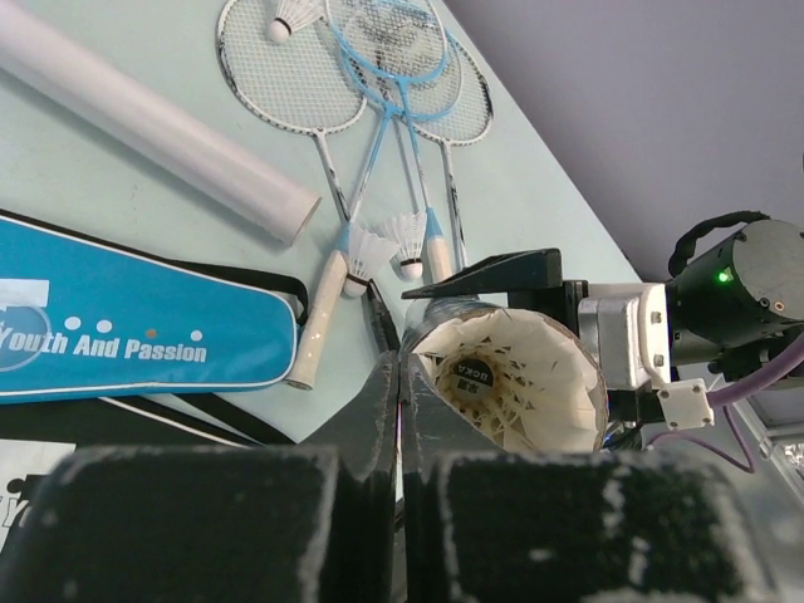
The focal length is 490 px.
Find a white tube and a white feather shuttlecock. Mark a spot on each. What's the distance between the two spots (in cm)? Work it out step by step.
White tube: pixel (43, 57), depth ~ 46.6 cm
White feather shuttlecock: pixel (283, 28), depth ~ 64.9 cm
Difference across the image ~ 22.6 cm
Depth difference = 64.9 - 46.6 = 18.3 cm
Total distance = sqrt(difference across the image**2 + depth difference**2) = sqrt(22.6**2 + 18.3**2) = 29.1 cm
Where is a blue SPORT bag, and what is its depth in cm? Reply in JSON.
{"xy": [104, 319], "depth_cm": 44.0}
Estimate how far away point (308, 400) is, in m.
0.51
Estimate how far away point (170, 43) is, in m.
0.60
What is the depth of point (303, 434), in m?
0.50
